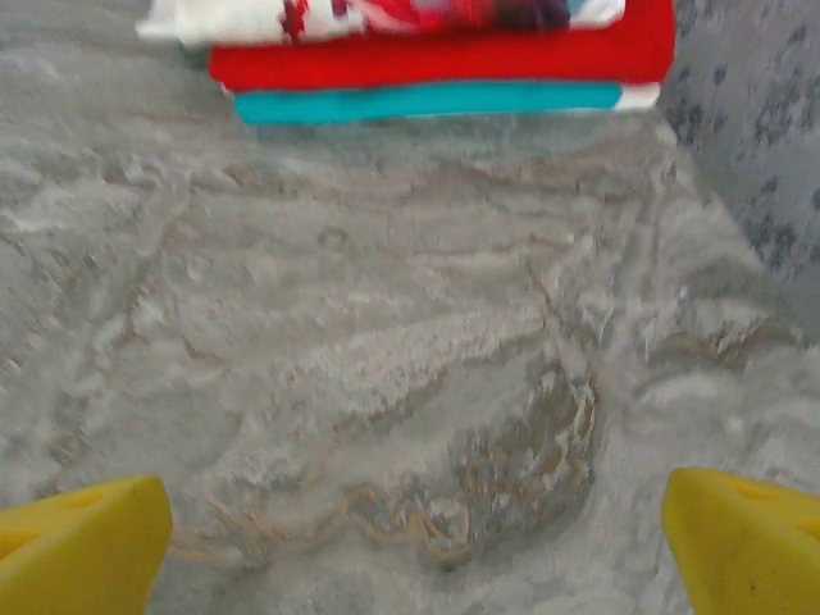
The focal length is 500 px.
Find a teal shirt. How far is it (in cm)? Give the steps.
Location: (424, 100)
Edge pixels: (446, 82), (447, 115)
Size in pixels = sqrt((447 - 446)^2 + (115 - 82)^2) = 33 px
Physical size ≈ 1.7 cm
Depth = focal length * physical size / size in pixels = 500 * 1.7 / 33 = 25.8 cm
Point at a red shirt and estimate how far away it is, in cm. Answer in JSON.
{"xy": [436, 62], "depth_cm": 26.1}
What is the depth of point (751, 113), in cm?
32.5
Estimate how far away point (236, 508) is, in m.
0.17
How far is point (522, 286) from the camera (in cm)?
24.3
